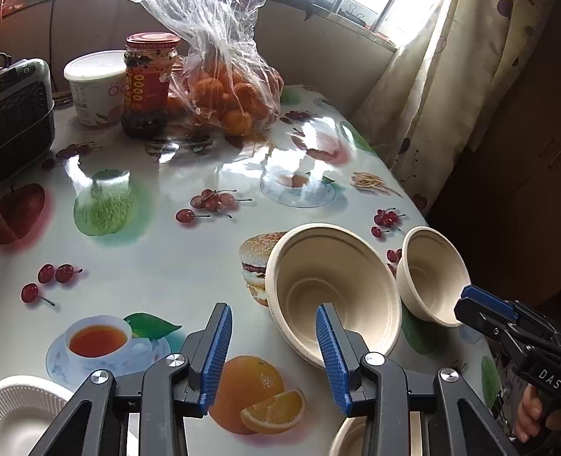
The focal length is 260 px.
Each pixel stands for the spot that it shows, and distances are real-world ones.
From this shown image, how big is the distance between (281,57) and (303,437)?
678 millimetres

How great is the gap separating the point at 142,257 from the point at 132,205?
0.062 meters

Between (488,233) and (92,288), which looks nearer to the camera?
(92,288)

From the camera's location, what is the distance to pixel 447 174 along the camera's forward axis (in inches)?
20.52

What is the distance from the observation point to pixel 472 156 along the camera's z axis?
773 mm

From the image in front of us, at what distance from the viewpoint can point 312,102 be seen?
0.506 m

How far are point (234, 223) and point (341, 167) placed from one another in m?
0.222

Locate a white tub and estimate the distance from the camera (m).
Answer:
(97, 86), 0.228 m

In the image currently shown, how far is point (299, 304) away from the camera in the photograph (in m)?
0.228

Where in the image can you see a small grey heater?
(8, 118)

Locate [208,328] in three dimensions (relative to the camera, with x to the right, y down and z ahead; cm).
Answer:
(-2.9, 4.0, 9.6)

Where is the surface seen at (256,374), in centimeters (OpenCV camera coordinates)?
(-1.8, 11.6, 18.2)

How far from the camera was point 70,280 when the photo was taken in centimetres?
16.5

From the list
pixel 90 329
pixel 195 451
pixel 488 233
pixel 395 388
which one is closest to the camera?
pixel 395 388

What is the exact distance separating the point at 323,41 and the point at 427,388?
0.688 m

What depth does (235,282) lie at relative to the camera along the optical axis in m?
0.225

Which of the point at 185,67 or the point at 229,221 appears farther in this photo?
the point at 185,67

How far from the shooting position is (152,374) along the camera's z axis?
0.211ft

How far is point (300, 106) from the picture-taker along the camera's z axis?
0.490 m

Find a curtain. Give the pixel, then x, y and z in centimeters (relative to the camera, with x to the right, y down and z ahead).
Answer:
(454, 68), at (37.7, -35.2, 38.3)

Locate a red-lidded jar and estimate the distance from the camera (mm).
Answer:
(149, 84), 240 mm
